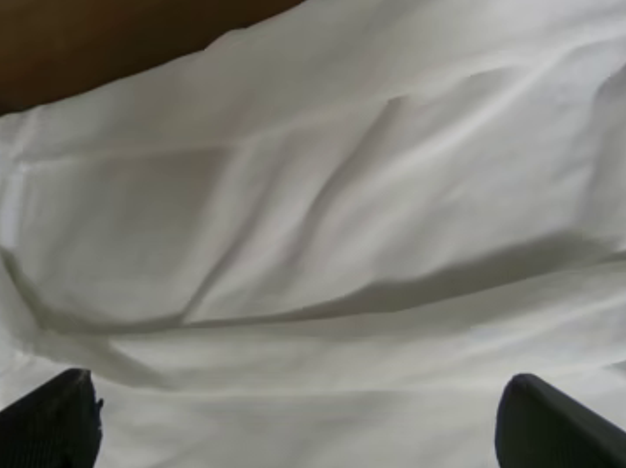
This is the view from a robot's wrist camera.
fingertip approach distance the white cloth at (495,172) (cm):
13.6
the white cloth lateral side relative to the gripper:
right
